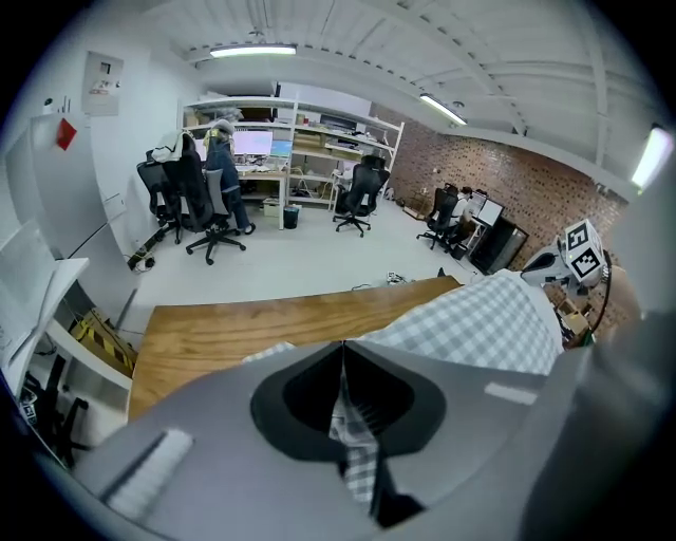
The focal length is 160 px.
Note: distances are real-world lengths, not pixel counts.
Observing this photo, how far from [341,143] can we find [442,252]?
2.708 meters

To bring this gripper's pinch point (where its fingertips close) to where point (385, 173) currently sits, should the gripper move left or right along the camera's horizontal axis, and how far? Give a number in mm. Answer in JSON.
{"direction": "right", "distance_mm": 553}

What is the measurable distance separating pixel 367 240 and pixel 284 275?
1.264 metres

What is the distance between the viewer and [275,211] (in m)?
2.202

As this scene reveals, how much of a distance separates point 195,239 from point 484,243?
4.228 metres

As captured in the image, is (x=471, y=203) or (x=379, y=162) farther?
(x=471, y=203)

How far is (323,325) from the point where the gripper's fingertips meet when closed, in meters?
0.237

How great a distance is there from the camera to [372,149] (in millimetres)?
2908

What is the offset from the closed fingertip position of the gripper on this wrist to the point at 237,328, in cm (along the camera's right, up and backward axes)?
(-21.4, -8.1, -16.5)

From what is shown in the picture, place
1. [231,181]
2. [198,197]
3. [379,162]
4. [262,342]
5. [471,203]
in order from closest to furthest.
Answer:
[262,342] < [198,197] < [231,181] < [379,162] < [471,203]

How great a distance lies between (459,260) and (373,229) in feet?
5.200

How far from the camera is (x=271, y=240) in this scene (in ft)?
5.798

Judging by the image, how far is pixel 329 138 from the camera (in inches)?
92.66

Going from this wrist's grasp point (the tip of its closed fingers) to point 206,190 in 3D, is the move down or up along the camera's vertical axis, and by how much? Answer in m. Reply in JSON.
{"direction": "up", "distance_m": 0.612}

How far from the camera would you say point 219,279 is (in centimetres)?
116.9

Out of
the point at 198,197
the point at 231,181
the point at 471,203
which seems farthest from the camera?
the point at 471,203

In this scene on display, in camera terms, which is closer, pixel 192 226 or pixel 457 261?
pixel 192 226

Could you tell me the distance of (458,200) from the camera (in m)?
2.110

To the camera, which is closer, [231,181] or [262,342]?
[262,342]

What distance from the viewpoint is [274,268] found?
55.92 inches

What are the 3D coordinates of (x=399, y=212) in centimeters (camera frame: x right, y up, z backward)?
(146.5, 119.7, -377.8)

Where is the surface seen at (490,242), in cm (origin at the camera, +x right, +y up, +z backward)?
(252.6, 31.2, -212.0)

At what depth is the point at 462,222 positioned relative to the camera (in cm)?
227.7

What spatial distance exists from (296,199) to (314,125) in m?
1.286

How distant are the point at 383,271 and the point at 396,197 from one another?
3743 millimetres

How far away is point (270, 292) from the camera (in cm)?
120.3

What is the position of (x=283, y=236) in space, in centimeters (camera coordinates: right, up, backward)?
(-69.4, 30.4, -188.3)
